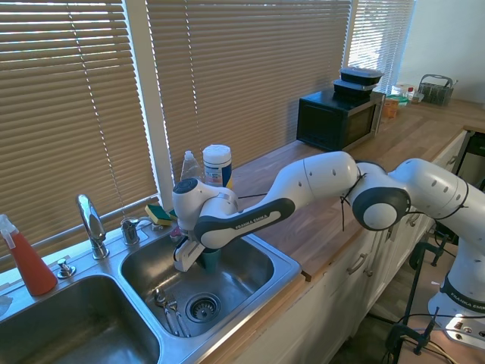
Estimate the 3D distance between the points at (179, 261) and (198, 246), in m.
0.079
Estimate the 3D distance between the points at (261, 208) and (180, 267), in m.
0.332
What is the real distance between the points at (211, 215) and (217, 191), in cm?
9.2
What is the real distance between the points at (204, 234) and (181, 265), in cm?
18.9
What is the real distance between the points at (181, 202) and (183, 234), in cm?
12.7
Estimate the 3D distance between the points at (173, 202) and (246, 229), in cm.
21.8
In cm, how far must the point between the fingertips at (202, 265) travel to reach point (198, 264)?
2.2
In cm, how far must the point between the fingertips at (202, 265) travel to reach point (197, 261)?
4.2
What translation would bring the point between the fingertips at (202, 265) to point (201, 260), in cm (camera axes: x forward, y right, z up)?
-3.8, 0.3, 2.8
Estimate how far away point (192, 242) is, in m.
0.896
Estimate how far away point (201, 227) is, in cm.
74.9
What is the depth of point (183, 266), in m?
0.880
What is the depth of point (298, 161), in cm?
75.3
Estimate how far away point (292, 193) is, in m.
0.722
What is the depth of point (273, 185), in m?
0.745
